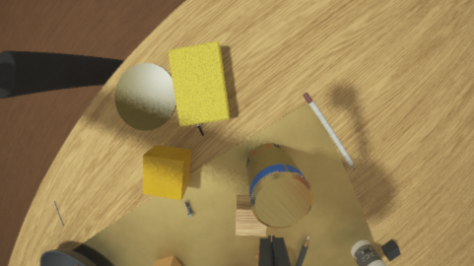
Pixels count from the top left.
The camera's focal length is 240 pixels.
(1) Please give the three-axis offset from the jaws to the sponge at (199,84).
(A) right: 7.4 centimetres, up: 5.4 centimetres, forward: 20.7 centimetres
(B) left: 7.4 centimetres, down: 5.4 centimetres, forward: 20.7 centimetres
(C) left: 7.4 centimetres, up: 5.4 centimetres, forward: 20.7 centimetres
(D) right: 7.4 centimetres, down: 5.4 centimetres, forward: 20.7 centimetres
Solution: (C)
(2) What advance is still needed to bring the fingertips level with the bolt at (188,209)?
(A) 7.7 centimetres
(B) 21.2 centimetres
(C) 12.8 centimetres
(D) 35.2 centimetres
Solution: (B)
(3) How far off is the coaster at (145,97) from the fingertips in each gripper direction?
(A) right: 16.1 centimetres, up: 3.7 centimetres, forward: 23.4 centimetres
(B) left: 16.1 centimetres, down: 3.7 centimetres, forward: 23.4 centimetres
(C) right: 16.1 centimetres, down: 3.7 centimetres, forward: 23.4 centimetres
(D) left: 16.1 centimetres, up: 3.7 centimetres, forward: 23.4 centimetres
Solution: (D)
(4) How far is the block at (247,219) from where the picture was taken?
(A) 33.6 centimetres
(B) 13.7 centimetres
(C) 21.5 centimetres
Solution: (A)
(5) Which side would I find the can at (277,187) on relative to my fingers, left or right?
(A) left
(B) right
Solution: (B)
